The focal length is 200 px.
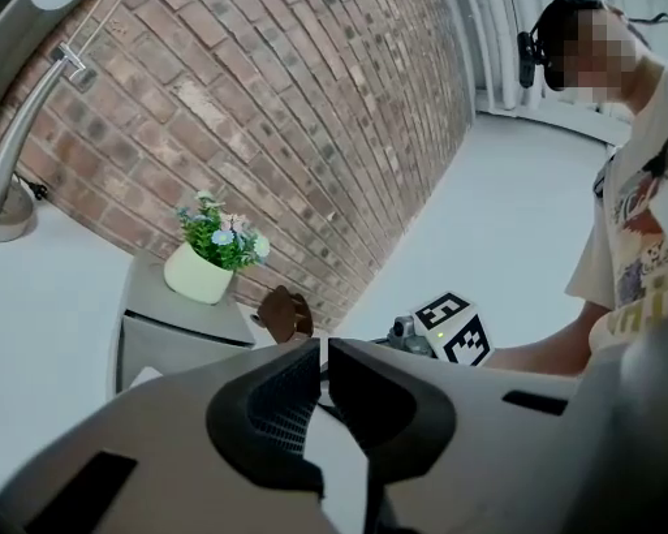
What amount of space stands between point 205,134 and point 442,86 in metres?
1.14

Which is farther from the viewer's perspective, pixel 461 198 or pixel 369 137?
pixel 461 198

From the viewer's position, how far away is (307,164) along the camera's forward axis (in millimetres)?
501

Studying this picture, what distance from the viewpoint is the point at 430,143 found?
0.85 metres

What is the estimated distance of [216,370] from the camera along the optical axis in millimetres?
66

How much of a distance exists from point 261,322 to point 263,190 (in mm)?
380

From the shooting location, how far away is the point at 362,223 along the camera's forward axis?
785 millimetres

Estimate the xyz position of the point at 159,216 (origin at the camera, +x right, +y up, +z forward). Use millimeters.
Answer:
(-373, 99, 325)

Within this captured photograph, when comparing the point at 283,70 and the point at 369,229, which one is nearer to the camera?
the point at 283,70

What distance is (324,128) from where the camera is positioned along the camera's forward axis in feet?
1.55

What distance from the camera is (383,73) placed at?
0.48 meters

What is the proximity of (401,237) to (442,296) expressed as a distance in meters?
0.90

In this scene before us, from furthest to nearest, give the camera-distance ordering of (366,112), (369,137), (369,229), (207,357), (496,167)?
1. (496,167)
2. (369,229)
3. (369,137)
4. (366,112)
5. (207,357)

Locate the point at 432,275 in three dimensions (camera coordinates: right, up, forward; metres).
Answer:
(0.496, -0.049, 0.939)

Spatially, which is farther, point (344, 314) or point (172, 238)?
point (344, 314)

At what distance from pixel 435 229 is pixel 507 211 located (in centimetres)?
41.9

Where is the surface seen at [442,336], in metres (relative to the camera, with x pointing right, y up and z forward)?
(0.100, -0.066, 0.168)

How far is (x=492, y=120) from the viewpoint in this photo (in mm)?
1062

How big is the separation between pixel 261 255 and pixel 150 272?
20.6cm

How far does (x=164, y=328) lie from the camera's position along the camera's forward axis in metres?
0.22

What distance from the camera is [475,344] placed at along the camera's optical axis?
0.17 m

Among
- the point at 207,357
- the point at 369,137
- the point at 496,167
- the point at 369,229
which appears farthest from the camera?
the point at 496,167

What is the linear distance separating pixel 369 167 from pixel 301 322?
23.20 inches
